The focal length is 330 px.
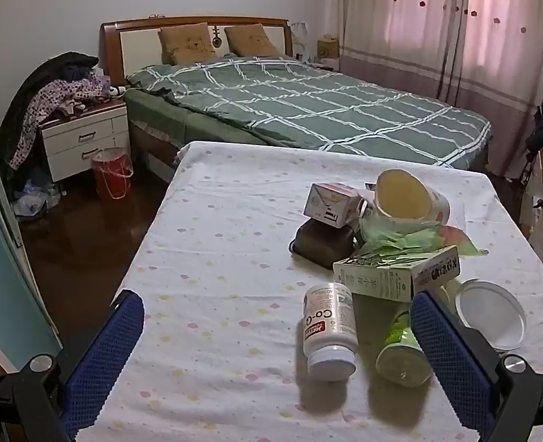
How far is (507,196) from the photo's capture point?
7.440ft

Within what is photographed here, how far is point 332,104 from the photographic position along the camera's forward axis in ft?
5.764

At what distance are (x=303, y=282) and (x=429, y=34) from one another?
329.8 centimetres

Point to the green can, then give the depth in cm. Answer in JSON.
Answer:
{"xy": [403, 349], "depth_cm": 22.8}

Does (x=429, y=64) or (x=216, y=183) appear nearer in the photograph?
(x=216, y=183)

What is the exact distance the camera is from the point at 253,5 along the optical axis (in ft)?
8.480

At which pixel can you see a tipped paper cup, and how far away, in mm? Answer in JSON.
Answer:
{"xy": [411, 195], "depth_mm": 331}

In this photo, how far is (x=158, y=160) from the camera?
1799 millimetres

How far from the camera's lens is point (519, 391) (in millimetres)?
53

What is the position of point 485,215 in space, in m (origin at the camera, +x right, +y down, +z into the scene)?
(0.387, -0.005, 0.497)

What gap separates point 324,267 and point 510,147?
9.821ft

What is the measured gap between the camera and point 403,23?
2.703m

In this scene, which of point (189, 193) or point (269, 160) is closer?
point (189, 193)

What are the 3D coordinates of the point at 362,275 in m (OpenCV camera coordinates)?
(0.087, 0.053, 0.303)

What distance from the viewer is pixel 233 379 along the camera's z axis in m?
0.256

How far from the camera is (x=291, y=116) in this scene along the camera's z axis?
4.847 ft

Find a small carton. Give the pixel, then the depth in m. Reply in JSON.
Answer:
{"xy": [334, 203], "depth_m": 0.371}

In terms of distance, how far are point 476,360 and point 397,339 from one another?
0.182 meters

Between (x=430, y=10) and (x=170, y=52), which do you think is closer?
(x=170, y=52)

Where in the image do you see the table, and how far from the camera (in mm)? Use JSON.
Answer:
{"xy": [222, 227], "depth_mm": 433}

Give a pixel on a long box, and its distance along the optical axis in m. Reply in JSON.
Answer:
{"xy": [397, 275], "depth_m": 0.259}

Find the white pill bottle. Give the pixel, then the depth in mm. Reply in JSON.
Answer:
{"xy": [328, 328], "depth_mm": 255}

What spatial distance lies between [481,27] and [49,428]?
11.363 ft
